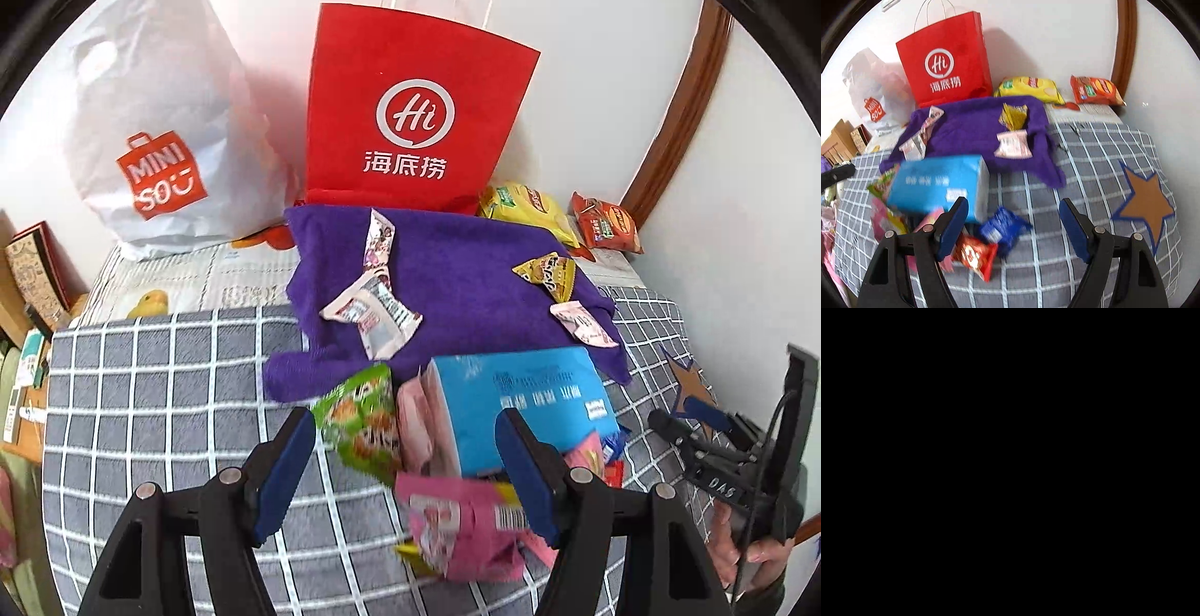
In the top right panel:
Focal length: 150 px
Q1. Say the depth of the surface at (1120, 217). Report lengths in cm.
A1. ~17.1 cm

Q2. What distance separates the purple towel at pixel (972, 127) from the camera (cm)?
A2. ~32.3 cm

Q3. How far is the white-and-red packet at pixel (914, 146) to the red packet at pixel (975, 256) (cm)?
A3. ~25.6 cm

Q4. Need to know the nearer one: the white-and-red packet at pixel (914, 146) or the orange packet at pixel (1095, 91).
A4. the white-and-red packet

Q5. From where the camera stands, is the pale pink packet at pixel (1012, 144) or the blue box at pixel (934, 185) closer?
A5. the blue box

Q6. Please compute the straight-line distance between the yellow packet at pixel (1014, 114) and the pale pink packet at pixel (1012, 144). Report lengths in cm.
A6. ~7.2 cm

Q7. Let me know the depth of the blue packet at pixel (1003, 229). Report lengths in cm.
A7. ~16.9 cm

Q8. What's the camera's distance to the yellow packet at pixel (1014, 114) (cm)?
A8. ~26.4 cm

